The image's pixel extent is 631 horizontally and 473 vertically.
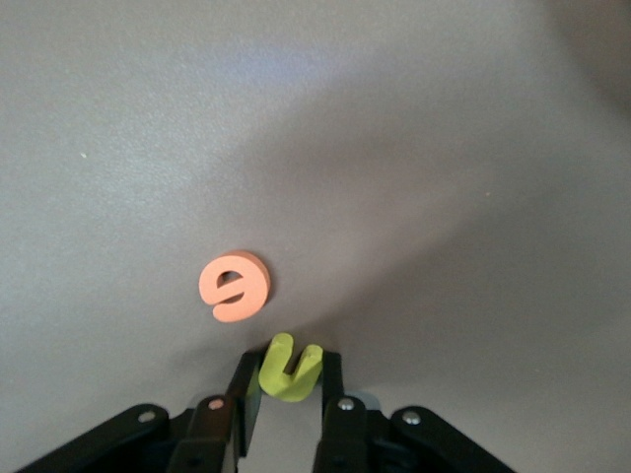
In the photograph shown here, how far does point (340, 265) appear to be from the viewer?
14.7 cm

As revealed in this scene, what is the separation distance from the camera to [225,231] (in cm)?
14.5

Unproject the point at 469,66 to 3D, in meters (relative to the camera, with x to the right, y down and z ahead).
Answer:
(0.052, -0.059, 0.130)

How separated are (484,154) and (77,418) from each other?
0.200 meters

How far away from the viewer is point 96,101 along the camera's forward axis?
0.442 feet

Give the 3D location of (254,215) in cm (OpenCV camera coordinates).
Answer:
(-2.4, -0.9, 14.3)

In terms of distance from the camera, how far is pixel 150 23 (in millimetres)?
128

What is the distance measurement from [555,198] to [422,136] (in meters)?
0.055

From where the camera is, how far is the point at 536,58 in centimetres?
12.9

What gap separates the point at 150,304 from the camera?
0.152 metres

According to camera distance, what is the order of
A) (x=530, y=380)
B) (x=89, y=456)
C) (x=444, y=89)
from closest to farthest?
1. (x=89, y=456)
2. (x=444, y=89)
3. (x=530, y=380)

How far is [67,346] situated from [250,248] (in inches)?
3.52

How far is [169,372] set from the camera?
15.9 cm

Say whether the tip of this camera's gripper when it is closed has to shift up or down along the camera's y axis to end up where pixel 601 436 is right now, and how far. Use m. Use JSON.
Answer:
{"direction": "down", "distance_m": 0.025}

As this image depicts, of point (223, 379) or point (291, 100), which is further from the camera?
point (223, 379)

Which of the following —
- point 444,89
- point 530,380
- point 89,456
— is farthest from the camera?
point 530,380

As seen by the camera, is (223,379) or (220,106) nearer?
(220,106)

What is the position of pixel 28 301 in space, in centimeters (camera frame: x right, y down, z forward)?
(-11.7, 2.6, 15.3)

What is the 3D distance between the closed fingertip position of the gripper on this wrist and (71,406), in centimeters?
9.7

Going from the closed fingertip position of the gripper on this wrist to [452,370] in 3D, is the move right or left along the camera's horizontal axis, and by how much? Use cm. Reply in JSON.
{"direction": "right", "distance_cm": 6.6}

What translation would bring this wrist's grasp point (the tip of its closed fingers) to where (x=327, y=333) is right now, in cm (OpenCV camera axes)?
(1.5, -2.1, -1.0)

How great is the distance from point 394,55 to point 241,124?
0.058 metres

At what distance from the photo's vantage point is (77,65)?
13.2 cm

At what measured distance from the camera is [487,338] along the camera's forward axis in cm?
15.3

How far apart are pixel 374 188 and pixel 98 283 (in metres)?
0.114

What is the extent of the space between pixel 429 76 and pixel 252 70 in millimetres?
61
